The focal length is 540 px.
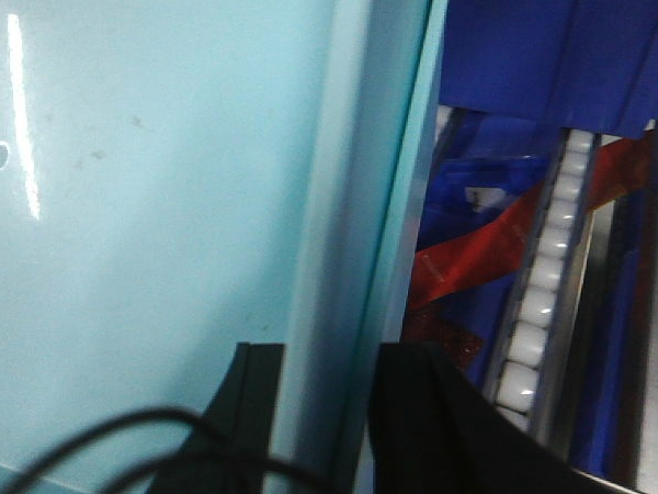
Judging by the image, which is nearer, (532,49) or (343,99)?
(343,99)

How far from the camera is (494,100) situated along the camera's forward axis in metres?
0.575

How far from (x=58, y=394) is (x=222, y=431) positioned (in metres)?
0.130

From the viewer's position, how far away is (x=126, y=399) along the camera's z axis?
0.184 m

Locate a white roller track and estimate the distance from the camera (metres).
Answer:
[543, 295], 0.443 metres

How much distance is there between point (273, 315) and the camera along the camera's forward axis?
0.176 meters

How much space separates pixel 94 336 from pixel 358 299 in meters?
0.114

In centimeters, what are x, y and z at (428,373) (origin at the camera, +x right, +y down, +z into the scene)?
(1.8, 2.4, 10.2)

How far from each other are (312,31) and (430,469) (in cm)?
13.6

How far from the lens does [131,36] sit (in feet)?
0.594

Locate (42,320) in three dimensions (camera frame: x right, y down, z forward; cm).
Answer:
(-9.8, 2.5, 19.0)

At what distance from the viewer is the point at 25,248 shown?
0.627 feet

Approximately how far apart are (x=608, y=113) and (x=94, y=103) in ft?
1.669

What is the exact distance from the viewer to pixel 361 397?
106mm

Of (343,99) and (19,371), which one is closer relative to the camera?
(343,99)

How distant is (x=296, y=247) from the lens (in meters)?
0.174

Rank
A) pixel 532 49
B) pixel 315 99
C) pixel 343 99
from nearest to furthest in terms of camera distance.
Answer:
pixel 343 99 < pixel 315 99 < pixel 532 49

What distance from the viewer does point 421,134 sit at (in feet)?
0.401
